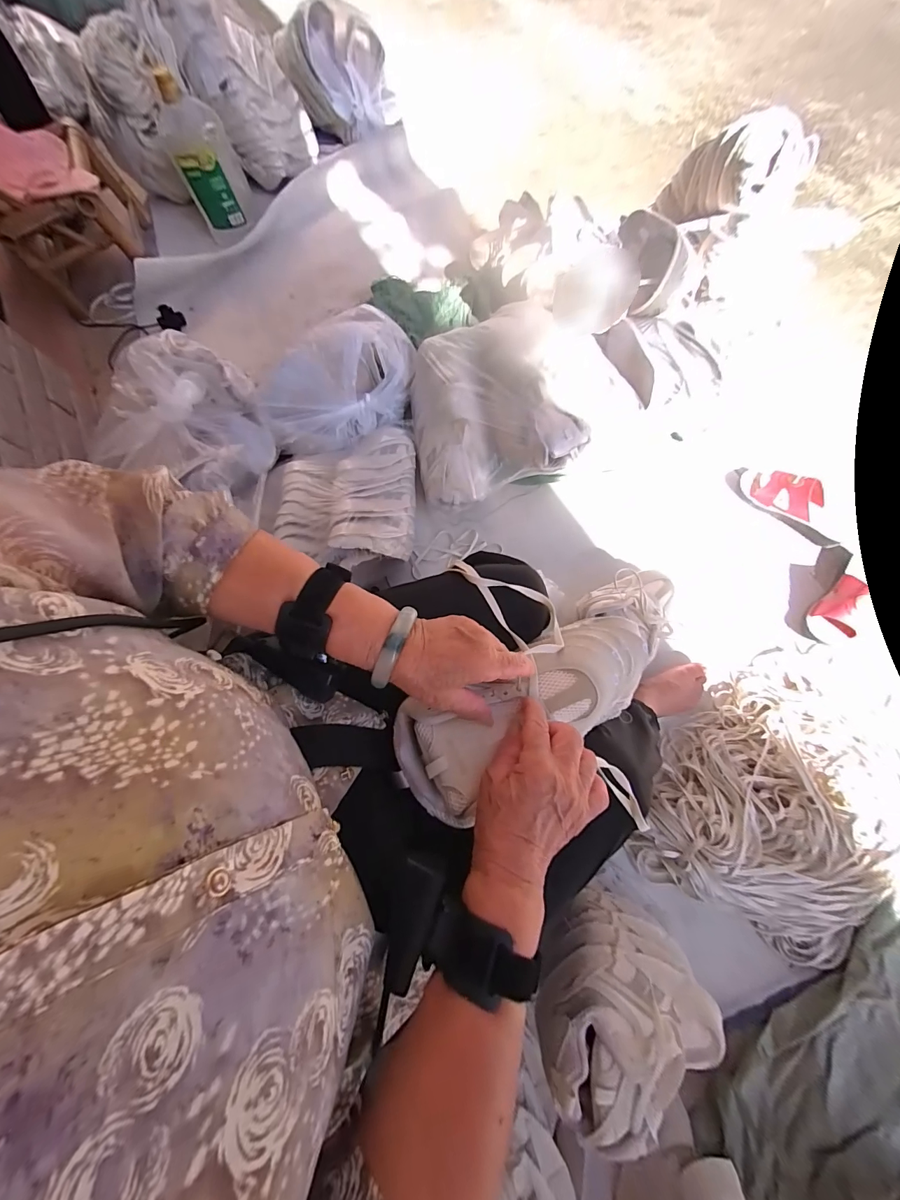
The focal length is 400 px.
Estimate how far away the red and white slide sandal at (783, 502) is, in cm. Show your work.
Opposite edges: (727, 475), (840, 542)
Real size ~ 28.2 cm
Size in the image = sqrt((840 - 727)**2 + (542 - 475)**2) = 131 px
Distance from the camera = focal length * real size / size in the image = 400 * 28.2 / 131 = 86.1 cm
